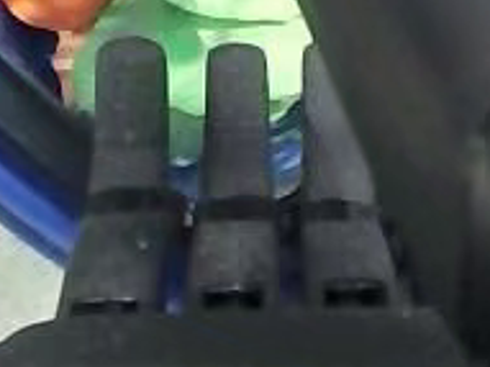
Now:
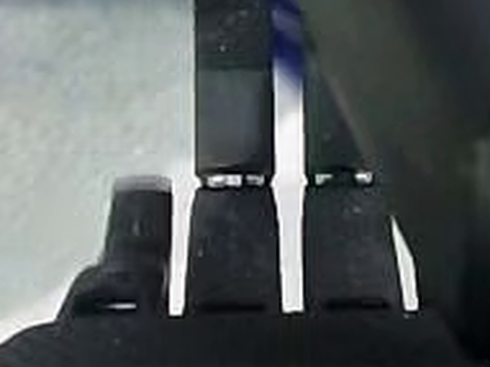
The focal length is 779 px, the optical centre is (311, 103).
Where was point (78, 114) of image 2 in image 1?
[50, 284]
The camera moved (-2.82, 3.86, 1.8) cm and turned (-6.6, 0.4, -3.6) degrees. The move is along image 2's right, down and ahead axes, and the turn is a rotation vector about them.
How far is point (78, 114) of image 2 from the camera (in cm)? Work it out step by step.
In image 1: (50, 284)
Lens distortion: small
Without the rotation = (50, 284) rotated by (6.6, -0.4, 3.6) degrees = (41, 175)
Shift in y = 175 - 114 = 61 px
Pixels from centre = 175 - 103 = 72 px
Depth = (focal length * move down - pixels from centre * move ahead) / shift = (779 * 3.86 - 72 * 1.8) / 61 = (3006.94 - 129.6) / 61 = 2877.34 / 61 = 47.2 cm
